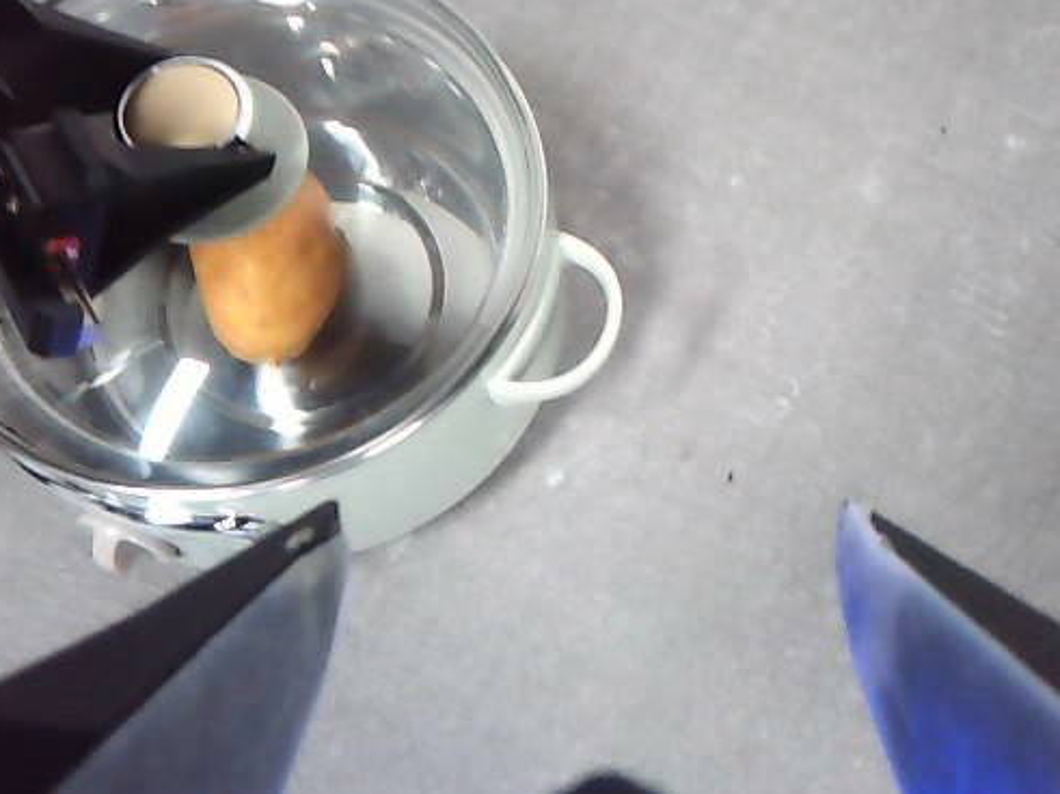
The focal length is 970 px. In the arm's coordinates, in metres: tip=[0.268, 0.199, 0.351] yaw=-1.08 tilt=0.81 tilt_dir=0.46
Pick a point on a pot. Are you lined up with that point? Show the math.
Pot: pixel (426, 452)
Spot straight below the gripper: (559, 711)
Offset right in the picture ≈ -0.055 m
Offset up in the picture ≈ 0.082 m
Picture right, in the arm's axes = (cos(yaw), sin(yaw)) = (cos(-1.08), sin(-1.08)) = (0.471, -0.882)
Picture up, in the arm's axes = (-sin(yaw), cos(yaw)) = (0.882, 0.471)
Move = offset right * picture right + offset up * picture up = -0.055 * (0.471, -0.882) + 0.082 * (0.882, 0.471) = (0.046, 0.087) m
Target = tip + move = (0.268, 0.199) + (0.046, 0.087) = (0.314, 0.286) m
Length of the move = sqrt(0.046^2 + 0.087^2) = 0.098 m
Lined up (within 0.02 m)? 0.098 >= 0.02, so no
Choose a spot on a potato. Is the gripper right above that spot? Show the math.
Potato: pixel (273, 270)
Spot straight below the gripper: (559, 711)
Offset right in the picture ≈ -0.124 m
Offset up in the picture ≈ 0.159 m
Picture right, in the arm's axes = (cos(yaw), sin(yaw)) = (cos(-1.08), sin(-1.08)) = (0.471, -0.882)
Picture up, in the arm's axes = (-sin(yaw), cos(yaw)) = (0.882, 0.471)
Move = offset right * picture right + offset up * picture up = -0.124 * (0.471, -0.882) + 0.159 * (0.882, 0.471) = (0.082, 0.184) m
Target = tip + move = (0.268, 0.199) + (0.082, 0.184) = (0.350, 0.383) m
Length of the move = sqrt(0.082^2 + 0.184^2) = 0.201 m
Lined up (within 0.02 m)? 0.201 >= 0.02, so no
